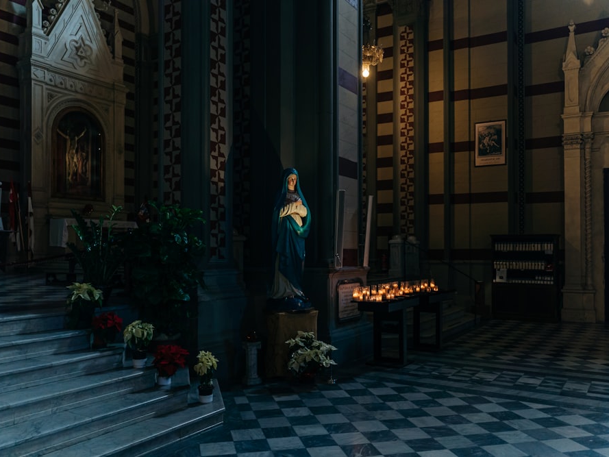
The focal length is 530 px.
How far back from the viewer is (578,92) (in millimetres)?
11895

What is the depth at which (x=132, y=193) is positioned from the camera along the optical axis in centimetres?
1581

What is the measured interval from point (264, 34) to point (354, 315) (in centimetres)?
431

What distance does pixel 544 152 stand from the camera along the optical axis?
1246 cm

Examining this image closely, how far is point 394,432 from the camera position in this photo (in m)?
4.77

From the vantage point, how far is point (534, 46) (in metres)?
12.7

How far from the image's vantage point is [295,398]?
19.2 ft

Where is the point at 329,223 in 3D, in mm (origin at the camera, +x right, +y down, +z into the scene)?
(350, -68, 7568)

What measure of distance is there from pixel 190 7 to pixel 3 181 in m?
8.20

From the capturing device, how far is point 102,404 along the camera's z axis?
178 inches

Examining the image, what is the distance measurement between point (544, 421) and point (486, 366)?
2.39 m

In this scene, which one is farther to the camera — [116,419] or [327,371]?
[327,371]

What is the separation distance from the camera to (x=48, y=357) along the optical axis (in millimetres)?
4767

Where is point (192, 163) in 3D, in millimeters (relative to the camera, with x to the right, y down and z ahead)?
(-1380, -804, 6564)

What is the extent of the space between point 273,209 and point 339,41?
2.90 metres

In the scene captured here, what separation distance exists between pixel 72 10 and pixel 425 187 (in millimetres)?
10064

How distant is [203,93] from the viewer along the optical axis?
21.9 feet

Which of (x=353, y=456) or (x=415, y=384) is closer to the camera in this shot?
(x=353, y=456)

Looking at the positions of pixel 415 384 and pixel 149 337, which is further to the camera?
pixel 415 384

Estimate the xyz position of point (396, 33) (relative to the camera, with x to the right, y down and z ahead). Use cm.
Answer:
(244, -517, 1415)

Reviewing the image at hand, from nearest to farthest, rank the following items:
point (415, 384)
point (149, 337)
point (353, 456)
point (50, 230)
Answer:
point (353, 456), point (149, 337), point (415, 384), point (50, 230)

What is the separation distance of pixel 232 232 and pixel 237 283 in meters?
0.67

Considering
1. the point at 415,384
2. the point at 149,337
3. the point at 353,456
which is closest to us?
the point at 353,456
